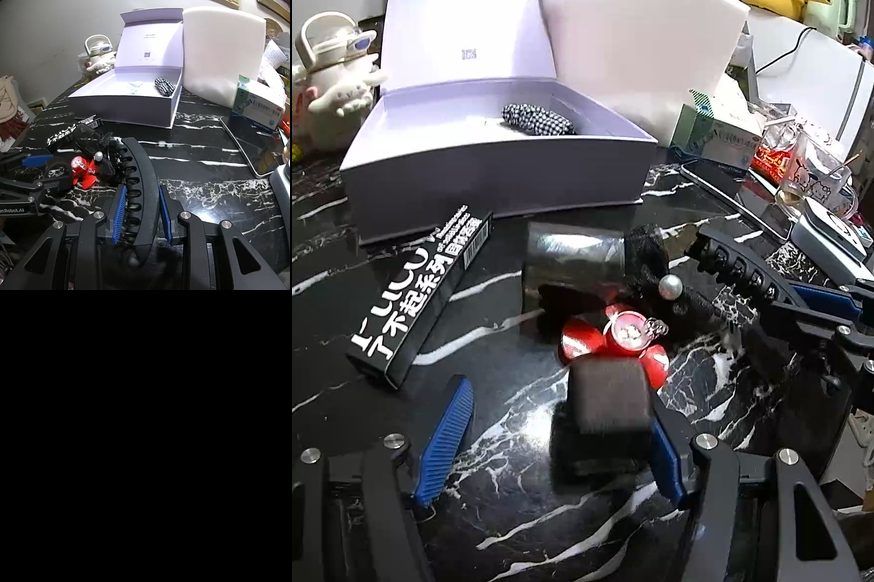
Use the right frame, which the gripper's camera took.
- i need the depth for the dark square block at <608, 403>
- 9.0 cm
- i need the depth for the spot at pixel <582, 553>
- 8.4 cm
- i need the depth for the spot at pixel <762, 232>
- 27.5 cm
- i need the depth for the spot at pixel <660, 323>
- 13.1 cm
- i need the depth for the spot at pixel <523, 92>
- 32.2 cm
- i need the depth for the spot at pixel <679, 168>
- 32.7 cm
